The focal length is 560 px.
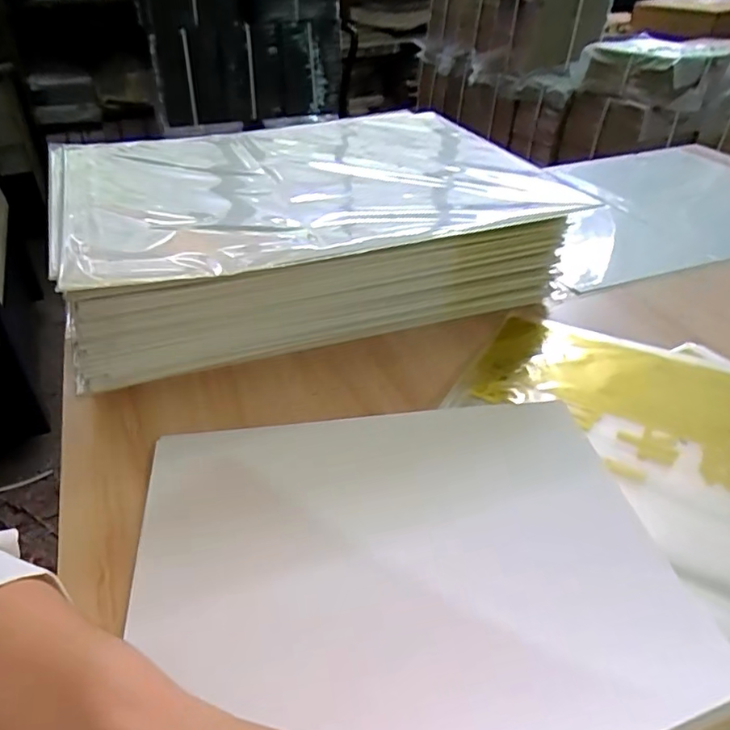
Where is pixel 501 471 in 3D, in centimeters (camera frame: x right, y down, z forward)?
(11.4, 9.3, 48.8)

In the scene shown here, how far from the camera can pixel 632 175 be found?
1.22m

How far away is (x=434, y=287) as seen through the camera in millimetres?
655

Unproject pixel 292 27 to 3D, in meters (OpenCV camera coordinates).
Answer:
(-0.285, -1.264, 2.204)

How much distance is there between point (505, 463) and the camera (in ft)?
1.62

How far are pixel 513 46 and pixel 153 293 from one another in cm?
199.2

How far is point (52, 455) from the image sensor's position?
1496 mm

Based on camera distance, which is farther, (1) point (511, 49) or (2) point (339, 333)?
(1) point (511, 49)

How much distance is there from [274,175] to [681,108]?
1.57 meters

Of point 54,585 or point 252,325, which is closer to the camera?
point 54,585

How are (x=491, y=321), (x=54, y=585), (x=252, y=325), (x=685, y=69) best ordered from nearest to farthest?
(x=54, y=585)
(x=252, y=325)
(x=491, y=321)
(x=685, y=69)

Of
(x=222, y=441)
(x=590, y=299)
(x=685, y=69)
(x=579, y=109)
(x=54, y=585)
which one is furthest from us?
(x=579, y=109)

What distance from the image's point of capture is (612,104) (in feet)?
6.10

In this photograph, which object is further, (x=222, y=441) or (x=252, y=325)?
(x=252, y=325)

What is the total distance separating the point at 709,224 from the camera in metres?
1.18

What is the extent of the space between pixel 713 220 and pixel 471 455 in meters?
0.96

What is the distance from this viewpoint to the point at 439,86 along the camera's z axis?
258.4 centimetres

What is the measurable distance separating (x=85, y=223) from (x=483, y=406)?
0.46m

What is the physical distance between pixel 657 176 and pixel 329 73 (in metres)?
1.47

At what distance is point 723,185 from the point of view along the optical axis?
1.17 meters

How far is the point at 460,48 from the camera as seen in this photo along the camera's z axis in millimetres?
2473

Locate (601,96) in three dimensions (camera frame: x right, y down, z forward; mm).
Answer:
(747, -856, 1974)

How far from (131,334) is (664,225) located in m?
1.10
